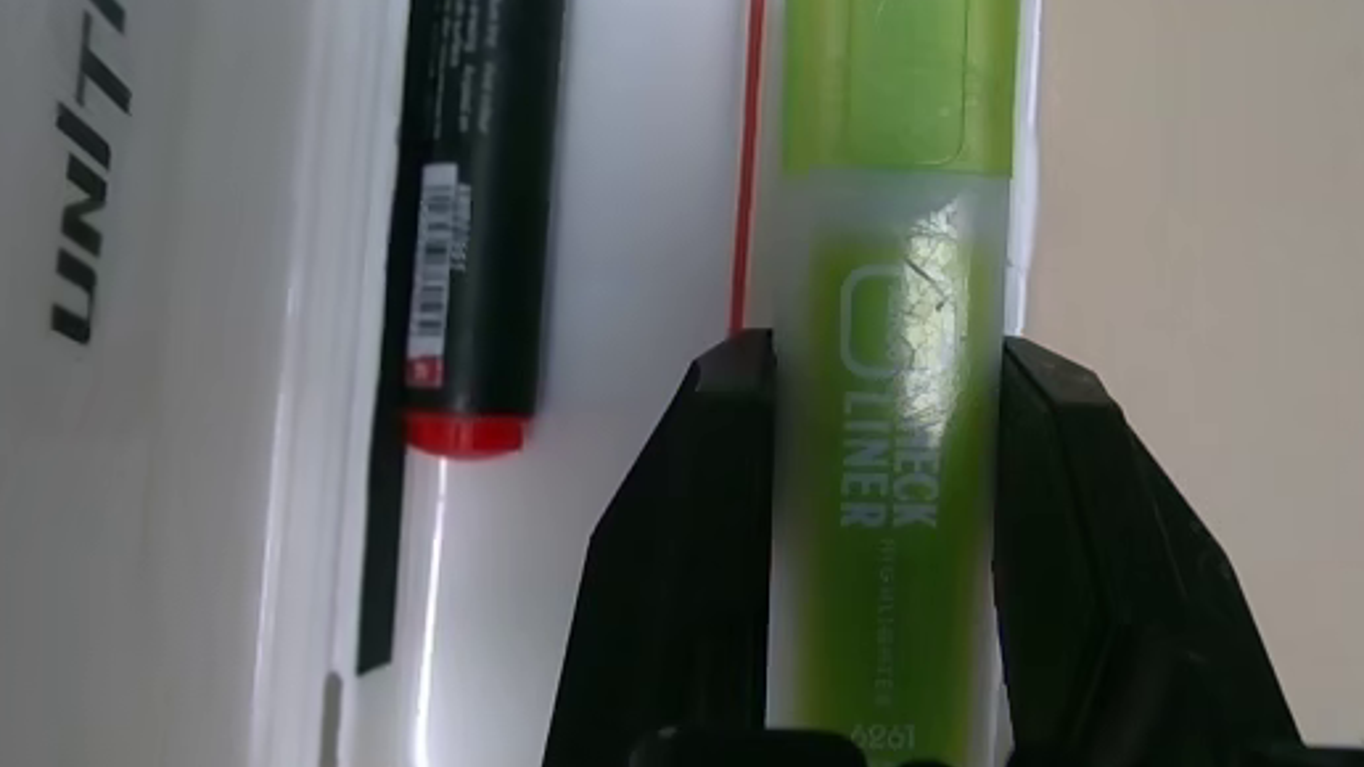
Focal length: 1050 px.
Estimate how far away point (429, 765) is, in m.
0.148
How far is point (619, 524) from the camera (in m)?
0.086
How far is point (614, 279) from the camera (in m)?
0.150
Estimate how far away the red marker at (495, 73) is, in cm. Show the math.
True size ≈ 1.7 cm
Endpoints: (429, 69), (555, 78)
Size in pixels = √((555 - 429)² + (78 - 69)²) = 126 px
Depth = focal length × true size / size in pixels = 1050 × 1.7 / 126 = 14.2 cm
